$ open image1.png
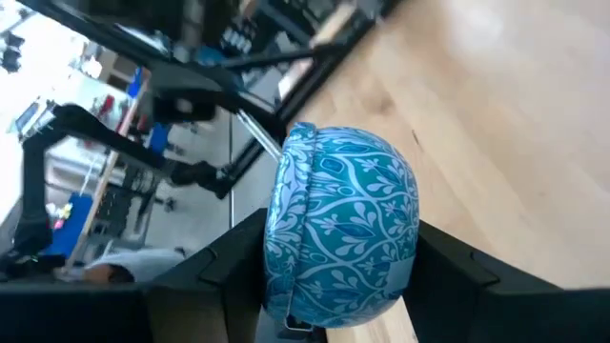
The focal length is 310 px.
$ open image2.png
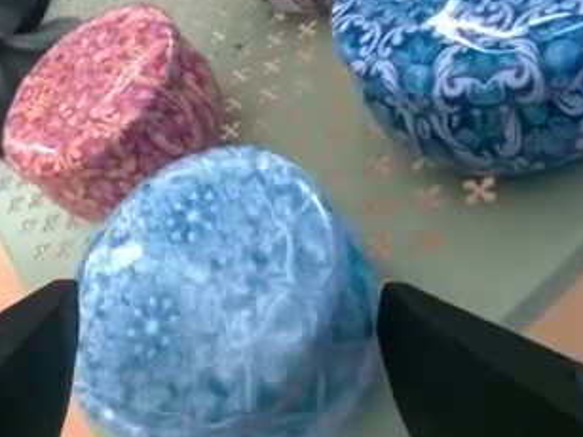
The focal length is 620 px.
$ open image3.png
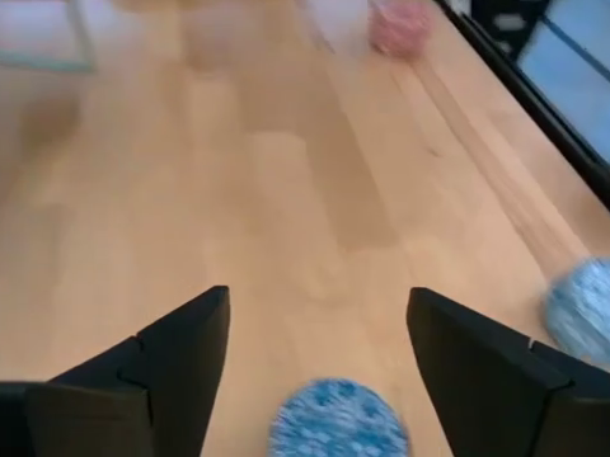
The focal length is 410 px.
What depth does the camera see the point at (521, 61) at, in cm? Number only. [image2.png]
10.8
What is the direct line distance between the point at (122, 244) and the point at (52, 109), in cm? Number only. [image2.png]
6.6
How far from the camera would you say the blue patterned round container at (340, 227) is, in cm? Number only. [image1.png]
7.5
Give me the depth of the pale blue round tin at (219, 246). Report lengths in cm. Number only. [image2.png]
11.4
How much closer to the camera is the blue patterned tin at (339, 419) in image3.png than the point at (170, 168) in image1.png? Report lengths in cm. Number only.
51.7
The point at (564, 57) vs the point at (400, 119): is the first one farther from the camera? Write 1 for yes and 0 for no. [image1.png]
0
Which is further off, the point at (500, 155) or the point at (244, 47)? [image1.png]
point at (244, 47)
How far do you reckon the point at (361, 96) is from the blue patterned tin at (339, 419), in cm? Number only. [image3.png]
31.7
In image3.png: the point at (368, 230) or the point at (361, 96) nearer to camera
point at (368, 230)
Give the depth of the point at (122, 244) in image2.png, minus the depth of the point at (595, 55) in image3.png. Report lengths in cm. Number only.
-207.4
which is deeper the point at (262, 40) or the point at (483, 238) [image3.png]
point at (262, 40)
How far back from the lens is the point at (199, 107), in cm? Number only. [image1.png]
28.8
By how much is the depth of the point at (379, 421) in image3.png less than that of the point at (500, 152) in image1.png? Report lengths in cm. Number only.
11.5
